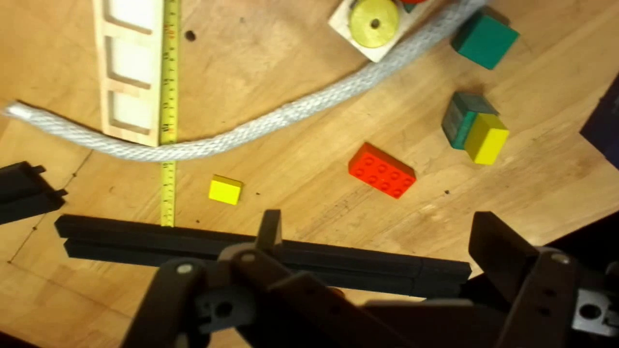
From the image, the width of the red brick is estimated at 4 centimetres.
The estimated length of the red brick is 7 centimetres.
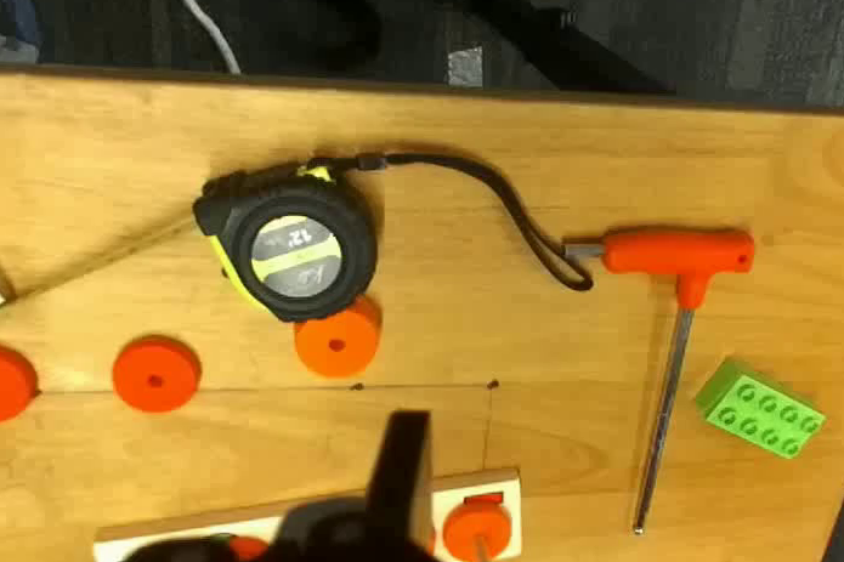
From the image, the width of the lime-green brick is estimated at 4 centimetres.
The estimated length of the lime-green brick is 7 centimetres.
